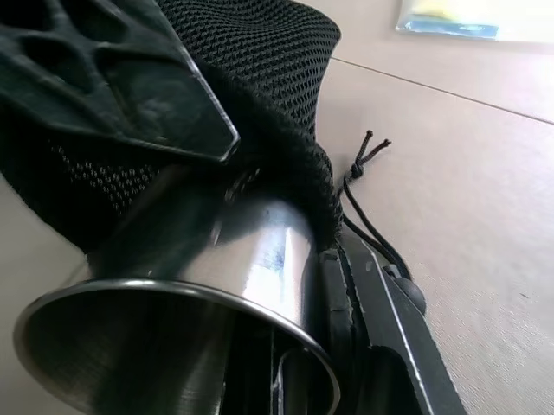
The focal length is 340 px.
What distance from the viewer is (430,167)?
0.539ft

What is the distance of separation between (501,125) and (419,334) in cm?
17.8

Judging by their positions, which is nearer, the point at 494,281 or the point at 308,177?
the point at 308,177

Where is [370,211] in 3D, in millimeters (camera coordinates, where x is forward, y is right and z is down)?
(147, 42, 1)

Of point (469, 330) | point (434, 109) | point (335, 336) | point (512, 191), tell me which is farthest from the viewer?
point (434, 109)

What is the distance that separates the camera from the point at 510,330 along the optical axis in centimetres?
10.8

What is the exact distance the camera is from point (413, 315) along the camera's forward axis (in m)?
0.062

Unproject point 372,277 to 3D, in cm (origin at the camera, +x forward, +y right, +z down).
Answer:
(6.7, 2.0, 1.4)

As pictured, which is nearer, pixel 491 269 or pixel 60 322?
pixel 60 322

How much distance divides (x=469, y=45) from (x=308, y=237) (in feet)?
0.919

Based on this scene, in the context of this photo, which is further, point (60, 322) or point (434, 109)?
point (434, 109)

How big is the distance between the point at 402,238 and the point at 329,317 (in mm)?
85

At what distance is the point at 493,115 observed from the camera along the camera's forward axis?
0.641 ft

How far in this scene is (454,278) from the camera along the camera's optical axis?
12.1 cm

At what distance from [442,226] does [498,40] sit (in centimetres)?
22.4

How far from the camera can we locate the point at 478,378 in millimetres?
99

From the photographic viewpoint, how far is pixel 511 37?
0.271 meters

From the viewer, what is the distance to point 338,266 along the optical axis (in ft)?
0.232

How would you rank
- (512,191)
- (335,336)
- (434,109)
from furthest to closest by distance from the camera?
1. (434,109)
2. (512,191)
3. (335,336)

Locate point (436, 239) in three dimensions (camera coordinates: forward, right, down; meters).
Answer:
(0.133, 0.064, 0.012)

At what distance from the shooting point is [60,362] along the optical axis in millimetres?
64

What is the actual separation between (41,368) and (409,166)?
159 millimetres
